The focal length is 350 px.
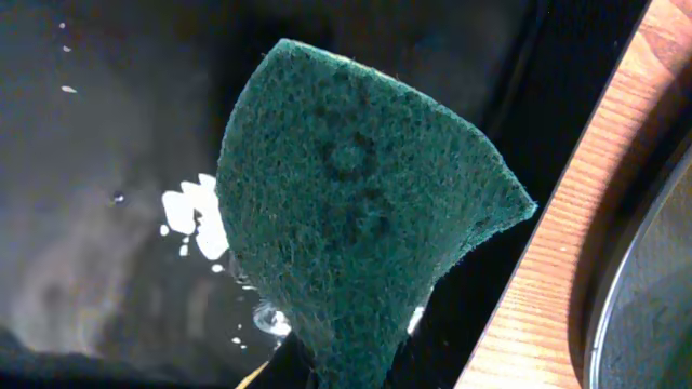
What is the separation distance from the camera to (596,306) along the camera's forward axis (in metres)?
0.163

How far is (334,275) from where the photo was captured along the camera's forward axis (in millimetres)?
65

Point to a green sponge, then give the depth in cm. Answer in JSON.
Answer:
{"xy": [357, 216], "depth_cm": 6.5}

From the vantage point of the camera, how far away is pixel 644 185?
153 millimetres

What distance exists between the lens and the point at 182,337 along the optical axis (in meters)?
0.148

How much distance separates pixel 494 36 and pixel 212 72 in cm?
9.9

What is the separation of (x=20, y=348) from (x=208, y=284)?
77 mm

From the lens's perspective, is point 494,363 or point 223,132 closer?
point 223,132

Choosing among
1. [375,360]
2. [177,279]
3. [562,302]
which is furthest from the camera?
[562,302]

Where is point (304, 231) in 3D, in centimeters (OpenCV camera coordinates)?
(-0.8, 0.7, 6.7)

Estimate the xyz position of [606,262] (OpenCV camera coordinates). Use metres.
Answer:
(0.121, 0.031, 0.163)

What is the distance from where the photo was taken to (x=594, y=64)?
0.100 meters

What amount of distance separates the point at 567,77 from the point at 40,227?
185mm

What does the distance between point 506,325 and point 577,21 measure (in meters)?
0.146

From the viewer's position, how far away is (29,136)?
11.1cm

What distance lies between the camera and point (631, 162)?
161 millimetres

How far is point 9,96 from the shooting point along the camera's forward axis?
106 millimetres

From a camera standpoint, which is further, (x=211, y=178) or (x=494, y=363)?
(x=494, y=363)
